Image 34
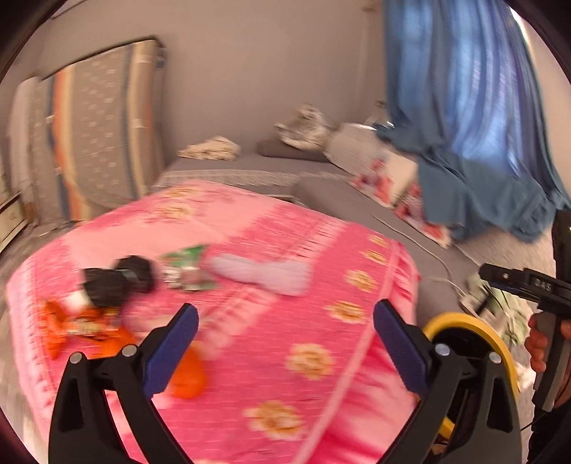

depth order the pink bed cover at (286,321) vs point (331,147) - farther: Point (331,147).
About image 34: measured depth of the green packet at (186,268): 275 millimeters.
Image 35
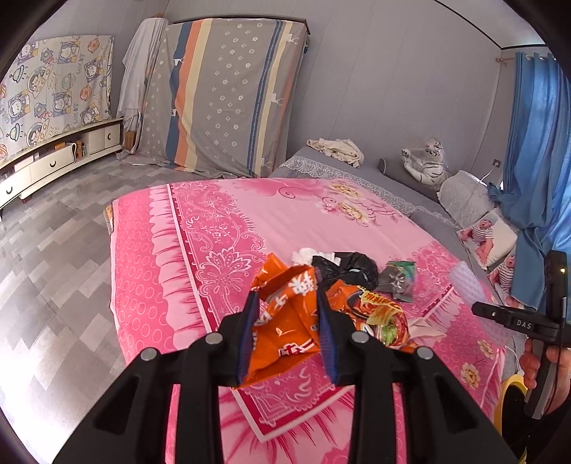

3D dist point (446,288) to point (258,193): 475 millimeters.
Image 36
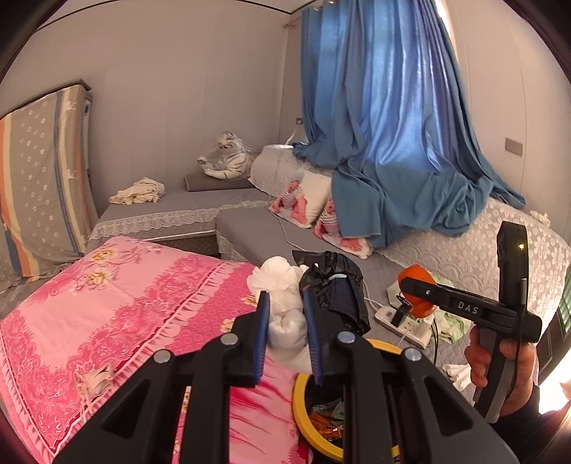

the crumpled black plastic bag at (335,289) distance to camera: 144 millimeters.
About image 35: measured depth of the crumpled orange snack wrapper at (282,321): 110 millimeters.
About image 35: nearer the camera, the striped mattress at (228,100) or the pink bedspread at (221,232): The pink bedspread.
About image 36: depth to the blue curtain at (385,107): 1120 millimeters.
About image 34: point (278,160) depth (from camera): 1920 millimeters.
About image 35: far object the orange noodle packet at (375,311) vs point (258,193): Point (258,193).
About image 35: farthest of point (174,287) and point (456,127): Point (456,127).
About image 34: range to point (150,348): 65 millimeters.
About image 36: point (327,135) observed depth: 1550 millimeters.
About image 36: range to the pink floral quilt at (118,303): 392 millimeters.
